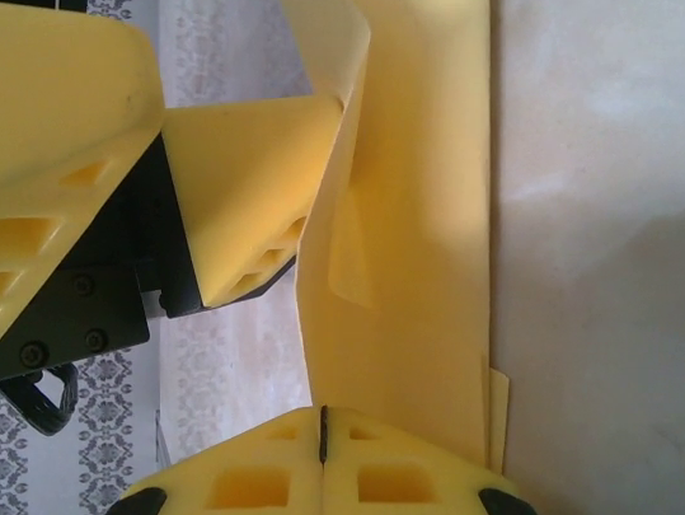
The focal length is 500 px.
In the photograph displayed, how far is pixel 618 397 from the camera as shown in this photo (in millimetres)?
62

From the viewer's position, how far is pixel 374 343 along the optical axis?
0.367 ft

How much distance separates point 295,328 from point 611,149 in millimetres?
122

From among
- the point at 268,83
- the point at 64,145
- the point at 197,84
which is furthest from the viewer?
the point at 197,84

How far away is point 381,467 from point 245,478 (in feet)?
0.064

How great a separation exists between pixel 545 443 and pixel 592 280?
0.025 meters

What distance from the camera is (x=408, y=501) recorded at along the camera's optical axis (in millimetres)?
73

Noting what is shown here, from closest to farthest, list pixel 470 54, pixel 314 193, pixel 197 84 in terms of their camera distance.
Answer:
pixel 470 54
pixel 314 193
pixel 197 84

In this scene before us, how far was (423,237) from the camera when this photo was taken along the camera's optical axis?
0.312 feet

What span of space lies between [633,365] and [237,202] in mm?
92

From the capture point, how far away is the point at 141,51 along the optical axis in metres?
0.064

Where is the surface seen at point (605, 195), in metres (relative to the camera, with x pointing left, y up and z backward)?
(-0.033, 0.008, -0.063)

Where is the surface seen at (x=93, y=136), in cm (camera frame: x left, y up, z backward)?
(3.1, 1.5, -6.0)

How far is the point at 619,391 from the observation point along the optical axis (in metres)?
0.062

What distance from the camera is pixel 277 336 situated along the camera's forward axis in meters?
0.186

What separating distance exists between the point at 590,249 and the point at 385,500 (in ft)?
0.149

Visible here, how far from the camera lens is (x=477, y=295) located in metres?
0.082

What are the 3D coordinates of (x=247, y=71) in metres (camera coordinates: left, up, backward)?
(0.043, 0.084, -0.223)

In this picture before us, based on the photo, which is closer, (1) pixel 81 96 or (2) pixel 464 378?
(1) pixel 81 96

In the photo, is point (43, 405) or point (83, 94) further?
point (43, 405)

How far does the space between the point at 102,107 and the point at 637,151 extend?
0.214ft

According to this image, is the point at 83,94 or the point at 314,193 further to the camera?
the point at 314,193

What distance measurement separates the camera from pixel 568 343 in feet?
0.225
